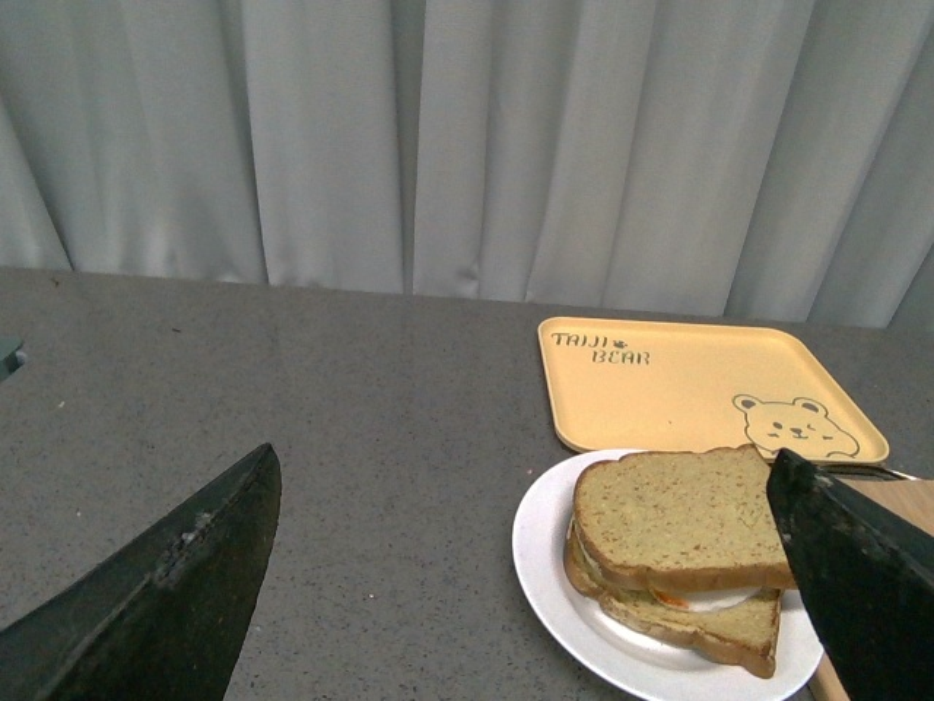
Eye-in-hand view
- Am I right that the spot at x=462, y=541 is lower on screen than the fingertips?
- yes
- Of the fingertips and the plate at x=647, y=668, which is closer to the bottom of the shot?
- the plate at x=647, y=668
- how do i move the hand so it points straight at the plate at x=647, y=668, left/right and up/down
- 9.4 cm right / 25.3 cm down
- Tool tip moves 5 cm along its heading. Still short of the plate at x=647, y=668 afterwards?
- yes
